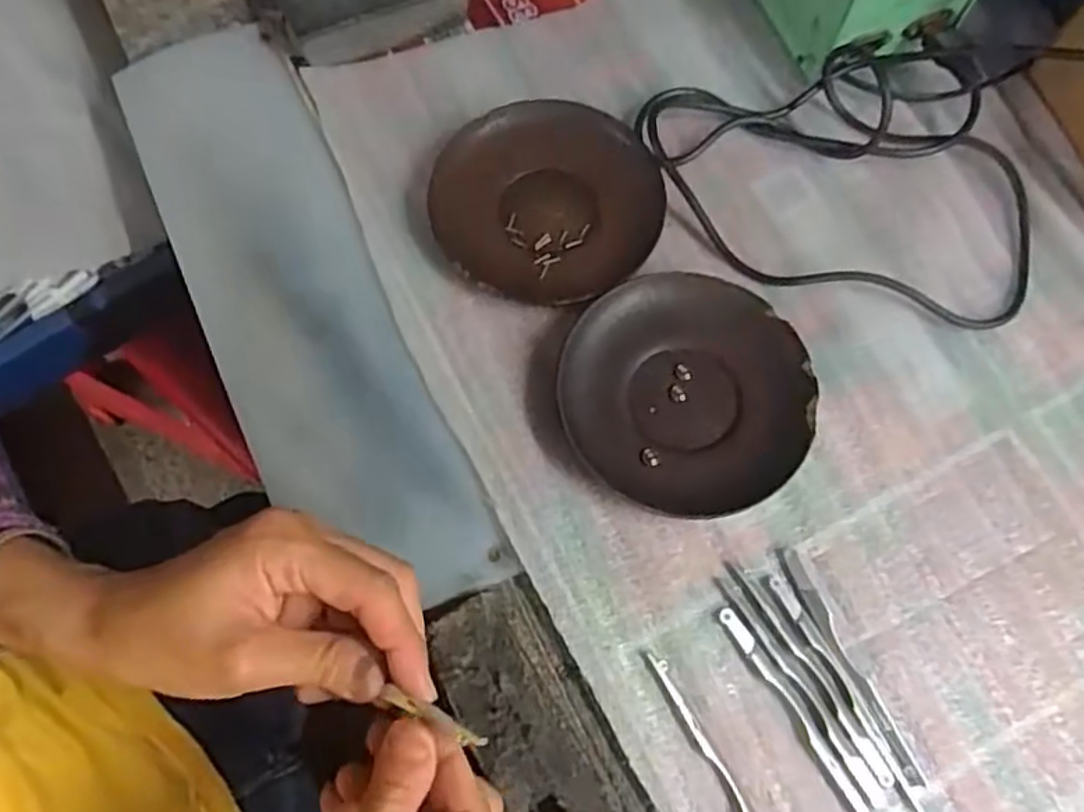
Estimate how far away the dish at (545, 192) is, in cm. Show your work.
Opposite edges: (425, 201), (666, 201)
Actual span ≈ 12.5 cm
Span in the image = 666 − 425 = 241 px
Focal length ≈ 790 px
Distance = focal length × actual span / span in the image = 790 × 12.5 / 241 = 41.0 cm
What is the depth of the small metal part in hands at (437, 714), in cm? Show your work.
Opposite edges: (380, 693), (487, 744)
Actual span ≈ 4.2 cm
Span in the image = √((487 − 380)² + (744 − 693)²) = 119 px
Distance = focal length × actual span / span in the image = 790 × 4.2 / 119 = 27.9 cm
